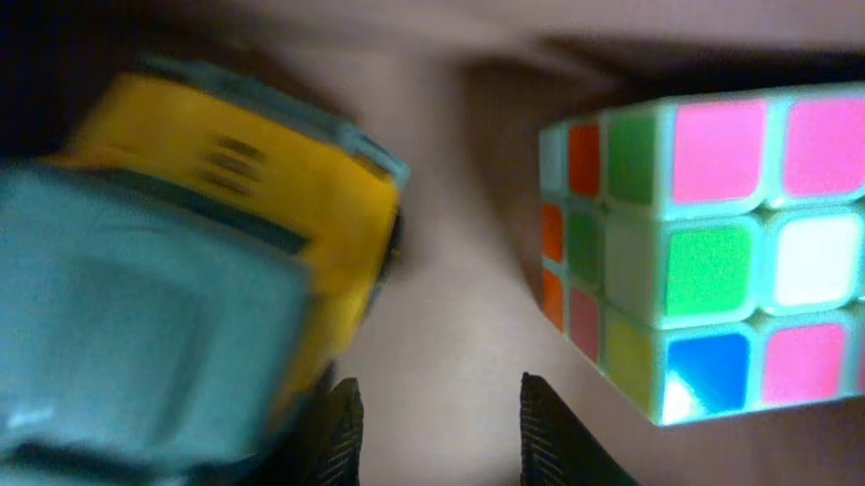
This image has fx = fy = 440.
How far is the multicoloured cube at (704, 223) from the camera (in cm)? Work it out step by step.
Actual size ≈ 5.5 cm
Edge pixels: (701, 96), (710, 418)
Size in pixels = √((710 − 701)² + (418 − 96)²) = 322 px
Distance from the camera = focal length × actual size ÷ size in pixels = 440 × 5.5 ÷ 322 = 7.5 cm
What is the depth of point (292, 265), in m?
0.059
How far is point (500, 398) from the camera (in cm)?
13.6
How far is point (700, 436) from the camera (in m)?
0.148
